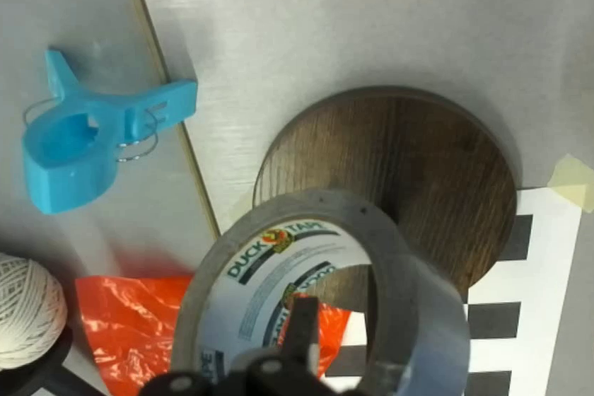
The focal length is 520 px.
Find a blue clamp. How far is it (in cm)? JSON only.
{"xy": [78, 134], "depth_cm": 24.0}
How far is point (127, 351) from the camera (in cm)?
39.7
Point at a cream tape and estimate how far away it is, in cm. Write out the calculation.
Location: (581, 185)
Endpoints: (568, 199), (589, 167)
Size in the image = sqrt((589 - 568)^2 + (199 - 167)^2) = 38 px
True size ≈ 2.4 cm
Depth = focal length * true size / size in the image = 520 * 2.4 / 38 = 32.8 cm
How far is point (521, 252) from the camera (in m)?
0.370
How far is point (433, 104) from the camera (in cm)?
29.4
